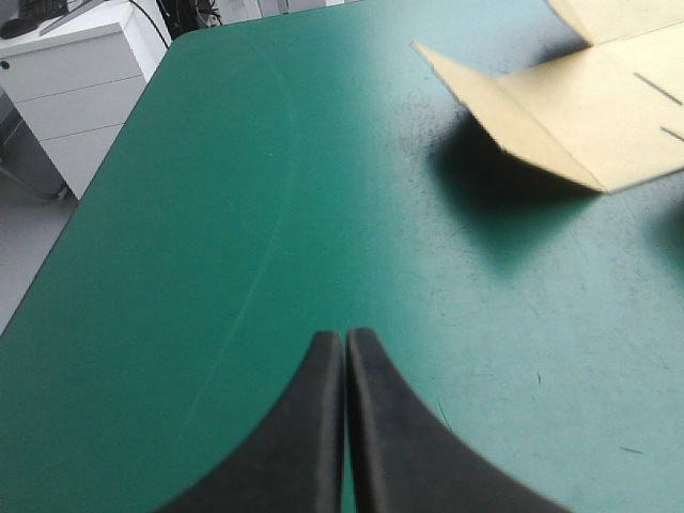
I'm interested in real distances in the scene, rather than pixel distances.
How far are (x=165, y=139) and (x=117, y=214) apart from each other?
10.8cm

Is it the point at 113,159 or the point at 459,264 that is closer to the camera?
the point at 459,264

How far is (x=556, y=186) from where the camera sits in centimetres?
37.3

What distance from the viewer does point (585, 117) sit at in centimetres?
42.1

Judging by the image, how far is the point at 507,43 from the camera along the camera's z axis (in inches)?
20.82

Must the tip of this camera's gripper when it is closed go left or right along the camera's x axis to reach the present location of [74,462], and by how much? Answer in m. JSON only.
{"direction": "left", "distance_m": 0.147}

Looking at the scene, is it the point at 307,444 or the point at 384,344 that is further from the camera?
the point at 384,344

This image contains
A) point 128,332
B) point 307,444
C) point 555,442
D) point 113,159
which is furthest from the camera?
point 113,159

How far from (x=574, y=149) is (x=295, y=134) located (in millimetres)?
235

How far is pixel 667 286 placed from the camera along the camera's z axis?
301 millimetres

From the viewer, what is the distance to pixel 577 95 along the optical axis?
0.443 metres

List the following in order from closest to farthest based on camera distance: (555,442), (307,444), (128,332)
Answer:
(307,444)
(555,442)
(128,332)

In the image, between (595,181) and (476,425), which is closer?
(476,425)

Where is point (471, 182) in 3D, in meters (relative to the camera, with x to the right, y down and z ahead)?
(0.099, -0.036, 0.393)

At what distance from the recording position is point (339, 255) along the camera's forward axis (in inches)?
14.38

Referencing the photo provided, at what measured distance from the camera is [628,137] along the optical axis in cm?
39.4

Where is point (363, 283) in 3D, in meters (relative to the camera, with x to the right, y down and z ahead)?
(0.017, 0.035, 0.344)

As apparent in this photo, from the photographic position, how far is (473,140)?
0.428m

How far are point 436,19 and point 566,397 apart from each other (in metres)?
0.456

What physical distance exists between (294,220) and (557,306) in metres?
0.192

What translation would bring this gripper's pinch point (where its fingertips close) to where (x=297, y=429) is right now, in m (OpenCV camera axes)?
(-0.008, -0.002, -0.042)

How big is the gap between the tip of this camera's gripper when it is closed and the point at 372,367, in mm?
24

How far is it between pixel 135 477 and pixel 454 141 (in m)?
0.323

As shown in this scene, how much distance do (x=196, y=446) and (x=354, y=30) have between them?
0.490m

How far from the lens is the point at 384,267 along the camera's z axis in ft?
1.148

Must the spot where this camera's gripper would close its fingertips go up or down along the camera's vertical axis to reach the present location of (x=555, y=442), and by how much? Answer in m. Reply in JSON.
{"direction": "down", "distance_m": 0.070}

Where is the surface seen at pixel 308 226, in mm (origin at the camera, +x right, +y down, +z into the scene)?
(-22, -3, 393)
